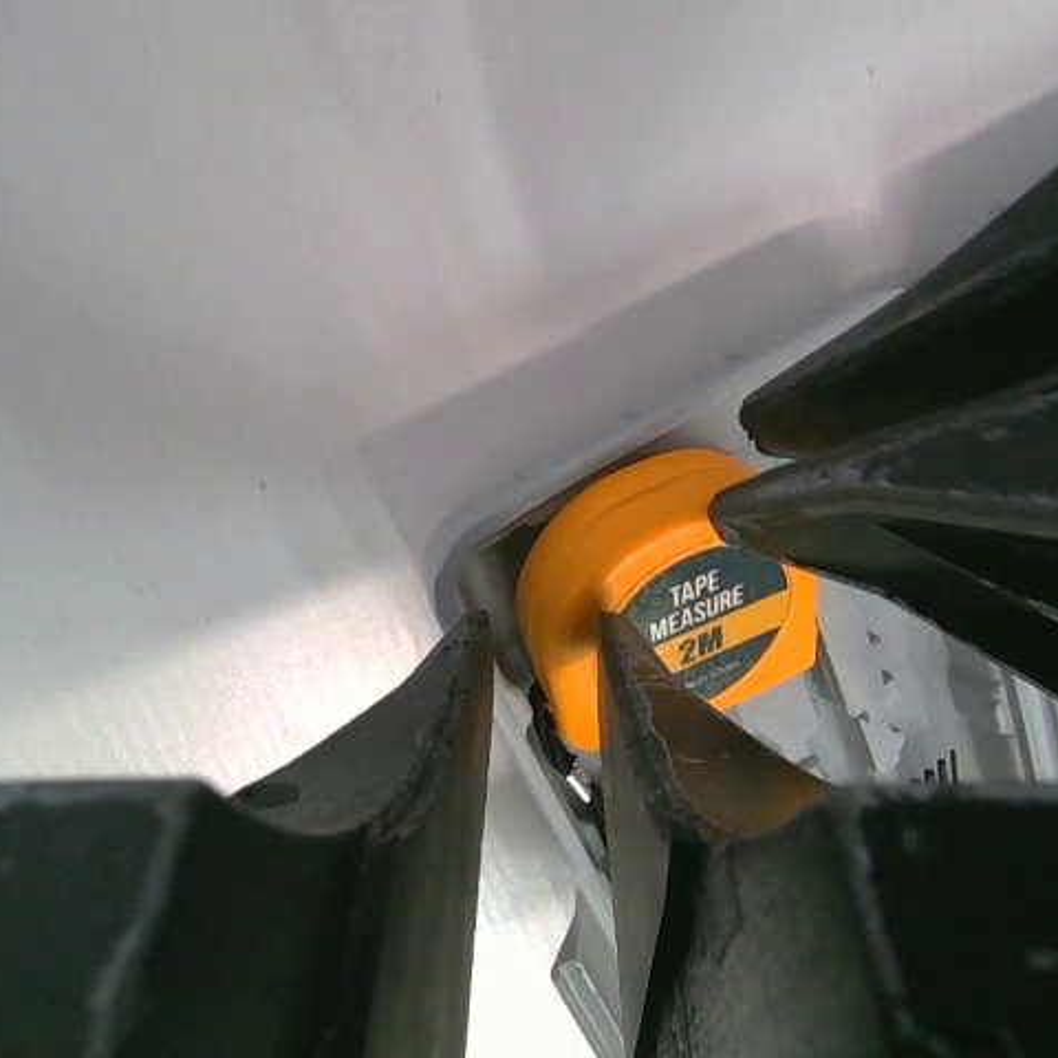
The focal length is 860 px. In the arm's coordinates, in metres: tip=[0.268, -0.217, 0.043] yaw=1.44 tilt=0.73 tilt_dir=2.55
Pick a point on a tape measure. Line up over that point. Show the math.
Tape measure: pixel (633, 549)
Where the gripper would land: (522, 618)
Gap right in the picture ≈ 0.017 m
Gap up in the picture ≈ 0.014 m
Picture right, in the arm's axes = (cos(yaw), sin(yaw)) = (cos(1.44), sin(1.44)) = (0.130, 0.991)
Picture up, in the arm's axes = (-sin(yaw), cos(yaw)) = (-0.991, 0.130)
Move = gap right × picture right + gap up × picture up = 0.017 × (0.130, 0.991) + 0.014 × (-0.991, 0.130) = (-0.012, 0.019) m
Target = tip + move = (0.268, -0.217) + (-0.012, 0.019) = (0.256, -0.198) m
Distance to move = √((-0.012)² + 0.019²) = 0.022 m
Lined up before moving (within 0.02 m)? 0.022 ≥ 0.02, so no
